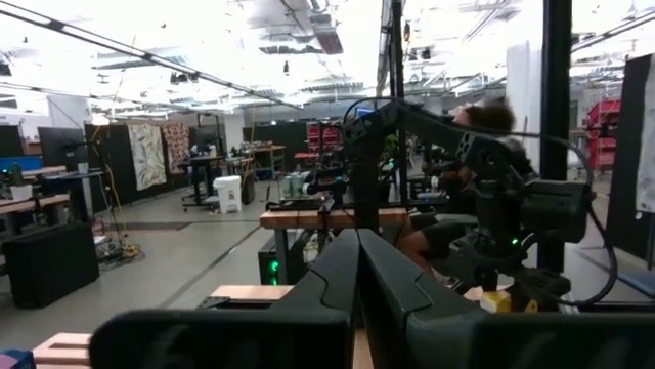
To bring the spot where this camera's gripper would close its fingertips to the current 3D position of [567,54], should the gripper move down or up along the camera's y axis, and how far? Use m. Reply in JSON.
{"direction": "up", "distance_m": 0.251}

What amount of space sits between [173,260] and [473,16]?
5.108m

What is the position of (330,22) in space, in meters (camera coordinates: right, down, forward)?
(0.007, -2.314, 4.628)

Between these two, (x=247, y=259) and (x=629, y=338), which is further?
(x=247, y=259)

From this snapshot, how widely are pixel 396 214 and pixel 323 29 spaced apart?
393.7cm

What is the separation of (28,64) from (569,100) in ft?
19.852

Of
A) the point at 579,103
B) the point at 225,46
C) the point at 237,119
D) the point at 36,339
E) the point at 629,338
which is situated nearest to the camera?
the point at 629,338

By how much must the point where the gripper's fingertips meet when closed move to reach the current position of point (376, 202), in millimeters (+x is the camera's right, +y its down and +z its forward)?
(82, 11, 546)

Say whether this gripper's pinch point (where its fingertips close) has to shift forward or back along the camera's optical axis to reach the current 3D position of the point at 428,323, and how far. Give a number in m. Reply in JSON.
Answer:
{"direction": "back", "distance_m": 0.057}

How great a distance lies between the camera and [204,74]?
543.8cm

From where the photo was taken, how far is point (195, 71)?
5.340 meters

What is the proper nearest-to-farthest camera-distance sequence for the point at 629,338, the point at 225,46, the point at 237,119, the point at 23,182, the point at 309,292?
the point at 629,338 < the point at 309,292 < the point at 23,182 < the point at 225,46 < the point at 237,119

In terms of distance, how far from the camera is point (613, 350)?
0.036 metres

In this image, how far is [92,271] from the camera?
10.788 ft

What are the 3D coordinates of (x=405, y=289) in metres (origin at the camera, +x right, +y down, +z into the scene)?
(0.015, 0.020, 0.066)

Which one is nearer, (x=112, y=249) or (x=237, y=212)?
(x=112, y=249)

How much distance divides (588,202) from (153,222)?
5825 mm

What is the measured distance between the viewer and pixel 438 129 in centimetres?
51.2

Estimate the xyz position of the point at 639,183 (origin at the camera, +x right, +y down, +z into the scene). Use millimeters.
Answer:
(2748, -29, 2910)

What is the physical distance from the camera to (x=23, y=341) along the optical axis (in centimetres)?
229.0

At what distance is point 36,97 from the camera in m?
4.486

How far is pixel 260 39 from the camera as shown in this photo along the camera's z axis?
17.397 ft

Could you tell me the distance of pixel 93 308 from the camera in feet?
8.911

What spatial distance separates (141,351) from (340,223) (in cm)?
171.5

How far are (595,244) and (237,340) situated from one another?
434.2cm

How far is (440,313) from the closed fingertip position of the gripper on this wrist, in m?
0.054
